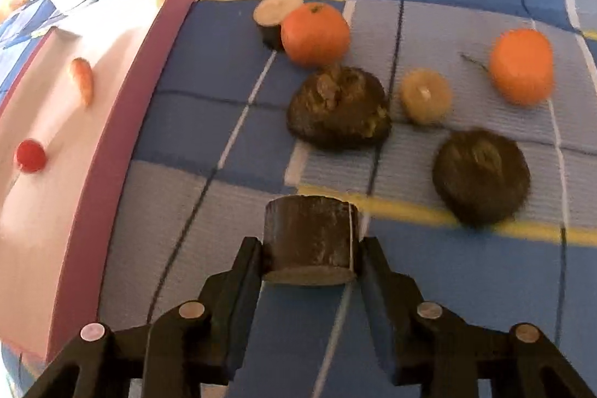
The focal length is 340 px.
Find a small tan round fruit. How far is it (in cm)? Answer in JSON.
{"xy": [426, 96], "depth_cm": 14.4}
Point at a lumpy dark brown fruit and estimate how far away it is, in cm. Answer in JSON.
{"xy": [340, 109], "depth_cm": 14.6}
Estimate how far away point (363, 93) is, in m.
0.148
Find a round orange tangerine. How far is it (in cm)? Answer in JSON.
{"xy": [315, 33], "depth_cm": 17.0}
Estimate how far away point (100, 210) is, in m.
0.145
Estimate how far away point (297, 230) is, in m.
0.105
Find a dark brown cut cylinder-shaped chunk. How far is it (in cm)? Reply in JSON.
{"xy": [310, 240], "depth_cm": 10.3}
